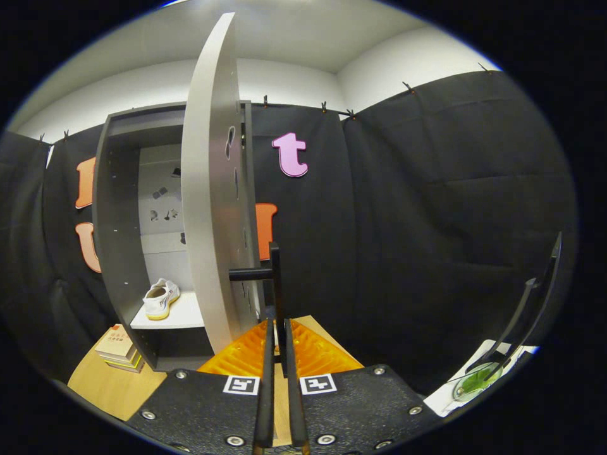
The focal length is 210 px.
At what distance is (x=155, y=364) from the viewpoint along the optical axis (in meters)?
0.35

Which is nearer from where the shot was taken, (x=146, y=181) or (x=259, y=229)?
(x=146, y=181)

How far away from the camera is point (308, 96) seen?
1077mm

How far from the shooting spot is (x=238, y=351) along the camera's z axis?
0.296 feet

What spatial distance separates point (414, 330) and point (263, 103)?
5.175 feet

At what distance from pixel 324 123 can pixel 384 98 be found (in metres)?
0.43

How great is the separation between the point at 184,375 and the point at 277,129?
113.4cm

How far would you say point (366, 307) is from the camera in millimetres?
1081

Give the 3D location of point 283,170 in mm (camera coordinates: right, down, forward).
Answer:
(-91, -323, 979)

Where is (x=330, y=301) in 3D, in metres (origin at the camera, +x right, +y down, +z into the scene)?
(0.158, 0.461, 1.072)

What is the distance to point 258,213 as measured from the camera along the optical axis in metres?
0.92

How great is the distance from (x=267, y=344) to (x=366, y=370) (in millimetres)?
60

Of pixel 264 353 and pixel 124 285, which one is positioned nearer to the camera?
pixel 264 353

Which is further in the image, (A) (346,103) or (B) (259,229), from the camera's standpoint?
(A) (346,103)

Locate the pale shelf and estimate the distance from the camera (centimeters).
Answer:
(176, 316), 41.6 centimeters

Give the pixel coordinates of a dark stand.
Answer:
(530, 303)

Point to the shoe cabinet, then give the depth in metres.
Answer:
[119, 240], 0.381 metres

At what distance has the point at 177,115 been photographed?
36.6cm

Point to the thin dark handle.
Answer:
(276,278)

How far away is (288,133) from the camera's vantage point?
3.246 ft

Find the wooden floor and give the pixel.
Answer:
(109,382)

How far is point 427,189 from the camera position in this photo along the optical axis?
31.46 inches
